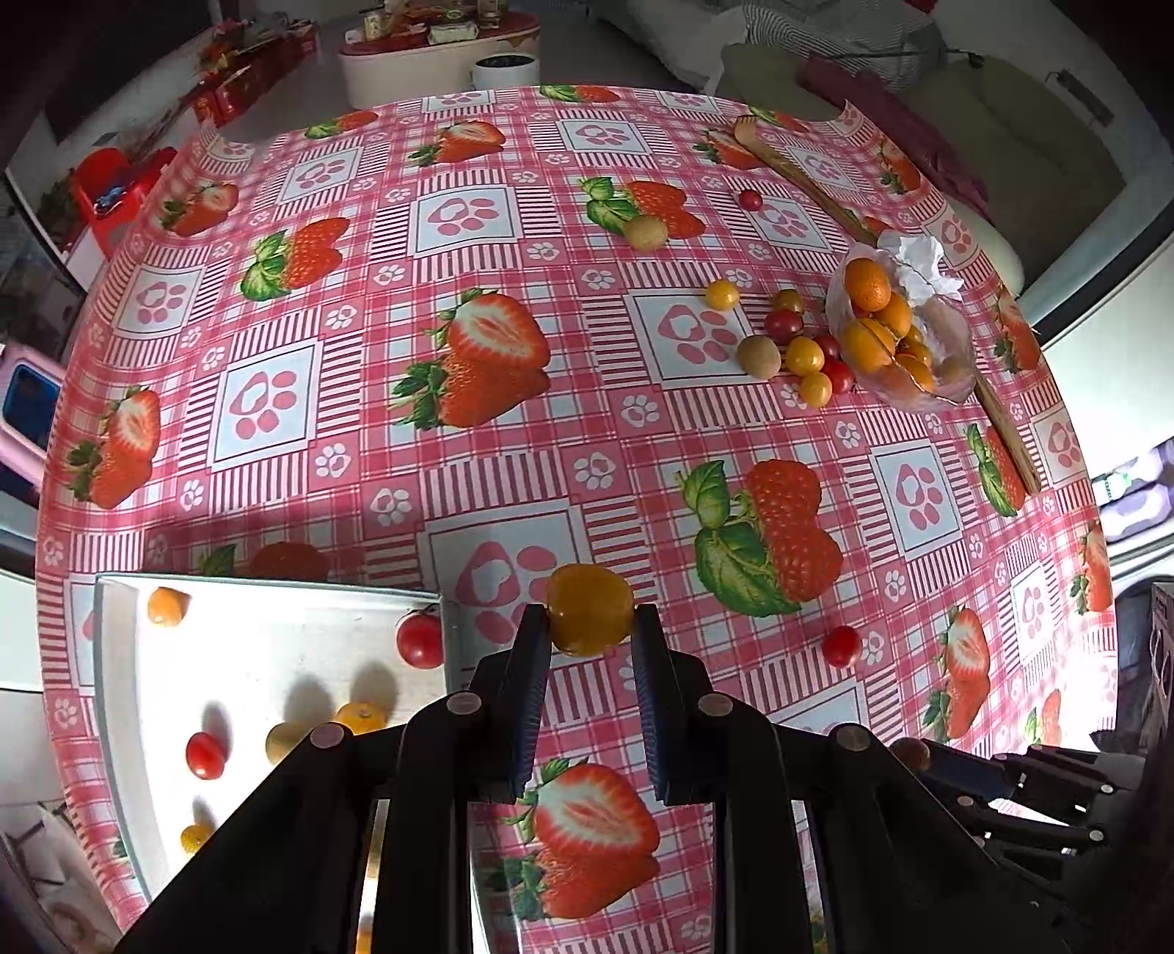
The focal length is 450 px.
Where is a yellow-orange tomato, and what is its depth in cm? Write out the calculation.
Position in the image: (588, 601)
Opposite edges: (590, 564), (590, 655)
Span in the image = 655 − 564 = 91 px
Physical span ≈ 2.4 cm
Depth = focal length × physical span ÷ span in the image = 450 × 2.4 ÷ 91 = 11.9 cm
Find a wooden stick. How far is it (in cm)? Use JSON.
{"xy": [743, 130], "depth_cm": 32.7}
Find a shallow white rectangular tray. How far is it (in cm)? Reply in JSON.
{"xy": [258, 654], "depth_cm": 16.1}
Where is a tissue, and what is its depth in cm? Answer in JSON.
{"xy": [919, 256], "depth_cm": 27.0}
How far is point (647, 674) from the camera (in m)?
0.090
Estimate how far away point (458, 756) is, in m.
0.066
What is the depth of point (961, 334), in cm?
23.0
